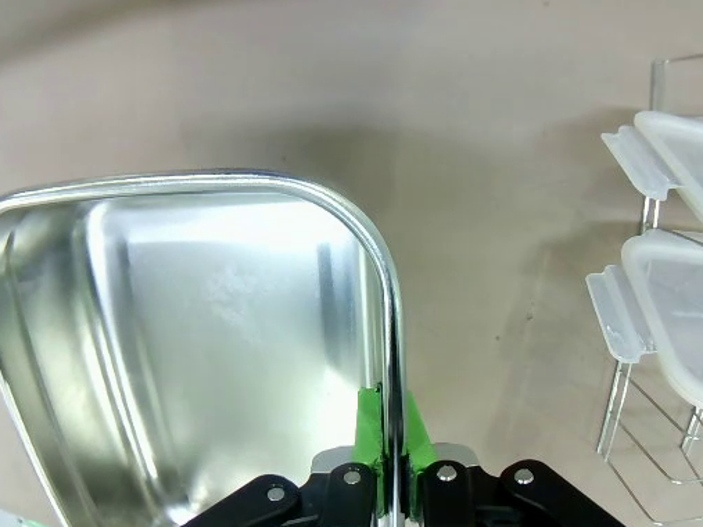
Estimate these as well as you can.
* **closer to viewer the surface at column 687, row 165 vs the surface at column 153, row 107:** surface at column 687, row 165
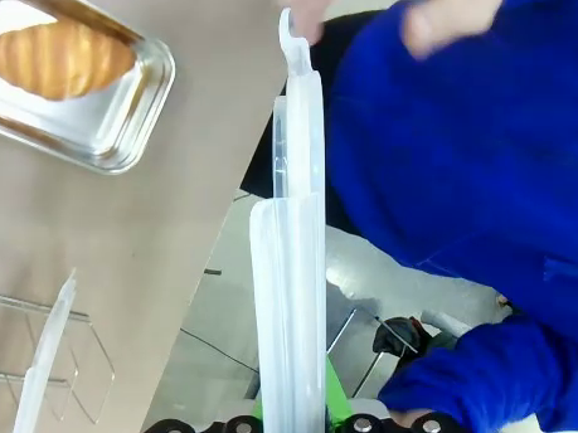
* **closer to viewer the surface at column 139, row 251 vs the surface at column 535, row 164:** surface at column 535, row 164
